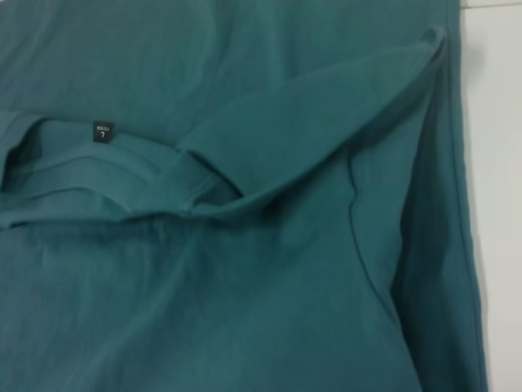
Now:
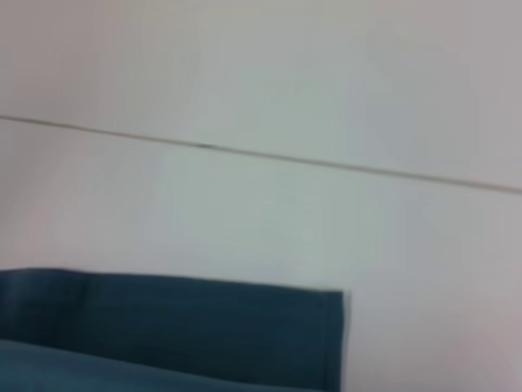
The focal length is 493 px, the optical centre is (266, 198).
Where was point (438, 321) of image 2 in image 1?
out of view
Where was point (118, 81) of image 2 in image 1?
out of view
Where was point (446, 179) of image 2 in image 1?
out of view
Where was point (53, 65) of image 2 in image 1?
out of view
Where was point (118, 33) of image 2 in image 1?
out of view
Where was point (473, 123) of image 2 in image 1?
out of view
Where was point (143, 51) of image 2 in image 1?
out of view
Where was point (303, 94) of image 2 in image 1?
out of view
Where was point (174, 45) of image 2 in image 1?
out of view
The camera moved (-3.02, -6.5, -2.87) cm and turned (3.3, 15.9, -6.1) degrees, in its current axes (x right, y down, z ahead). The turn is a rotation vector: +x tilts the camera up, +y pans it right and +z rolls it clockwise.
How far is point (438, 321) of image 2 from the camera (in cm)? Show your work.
Same point in image 1: out of view, so can't triangulate
Estimated depth ≈ 29.5 cm
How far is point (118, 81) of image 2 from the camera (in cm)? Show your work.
Same point in image 1: out of view, so can't triangulate
Estimated depth ≈ 42.1 cm
